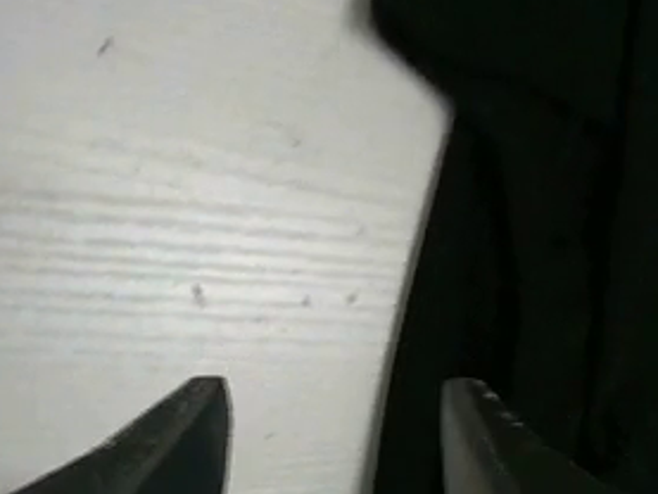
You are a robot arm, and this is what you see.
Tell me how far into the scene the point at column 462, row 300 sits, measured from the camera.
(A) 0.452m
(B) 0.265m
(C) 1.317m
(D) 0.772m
(B) 0.265m
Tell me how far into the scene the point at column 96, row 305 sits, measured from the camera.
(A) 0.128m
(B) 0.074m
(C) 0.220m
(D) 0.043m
(C) 0.220m
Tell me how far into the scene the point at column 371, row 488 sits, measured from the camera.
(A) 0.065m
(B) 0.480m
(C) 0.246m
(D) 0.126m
(C) 0.246m
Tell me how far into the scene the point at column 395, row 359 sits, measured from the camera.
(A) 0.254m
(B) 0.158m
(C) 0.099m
(A) 0.254m
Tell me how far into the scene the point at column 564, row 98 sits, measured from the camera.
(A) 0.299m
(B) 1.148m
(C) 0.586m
(A) 0.299m
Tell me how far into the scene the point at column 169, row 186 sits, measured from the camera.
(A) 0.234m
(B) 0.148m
(A) 0.234m
